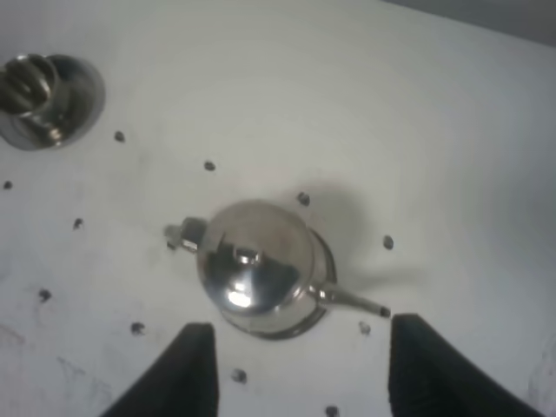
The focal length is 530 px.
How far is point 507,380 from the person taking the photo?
36.7cm

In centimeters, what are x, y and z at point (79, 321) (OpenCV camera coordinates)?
(-15.5, 8.6, 41.2)

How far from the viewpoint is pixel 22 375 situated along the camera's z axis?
405mm

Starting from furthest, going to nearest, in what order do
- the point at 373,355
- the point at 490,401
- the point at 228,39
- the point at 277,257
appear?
the point at 228,39 → the point at 373,355 → the point at 277,257 → the point at 490,401

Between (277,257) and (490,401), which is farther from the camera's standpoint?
(277,257)

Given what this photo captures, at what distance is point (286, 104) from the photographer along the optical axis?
0.446 m

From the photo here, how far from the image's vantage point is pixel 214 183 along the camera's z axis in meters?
0.432

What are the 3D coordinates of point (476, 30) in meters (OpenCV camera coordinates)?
(0.163, -0.149, 0.444)

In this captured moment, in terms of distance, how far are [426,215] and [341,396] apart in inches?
5.83

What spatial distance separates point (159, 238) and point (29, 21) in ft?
0.843

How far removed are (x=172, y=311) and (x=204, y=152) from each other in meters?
0.132

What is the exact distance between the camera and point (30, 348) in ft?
1.346

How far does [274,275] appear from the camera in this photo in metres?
0.308

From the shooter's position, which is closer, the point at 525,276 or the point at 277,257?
the point at 277,257

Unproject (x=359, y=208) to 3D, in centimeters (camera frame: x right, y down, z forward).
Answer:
(6.2, -0.1, 41.3)

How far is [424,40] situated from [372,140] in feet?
0.326

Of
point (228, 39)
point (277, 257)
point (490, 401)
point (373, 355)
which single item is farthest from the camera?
point (228, 39)

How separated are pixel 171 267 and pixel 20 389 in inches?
5.65

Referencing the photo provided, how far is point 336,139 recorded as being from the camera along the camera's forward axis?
43.2 centimetres

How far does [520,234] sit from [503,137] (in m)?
0.077

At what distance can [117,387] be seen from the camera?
395 mm

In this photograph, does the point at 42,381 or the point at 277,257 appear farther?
the point at 42,381

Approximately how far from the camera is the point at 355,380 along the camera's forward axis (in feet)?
1.242
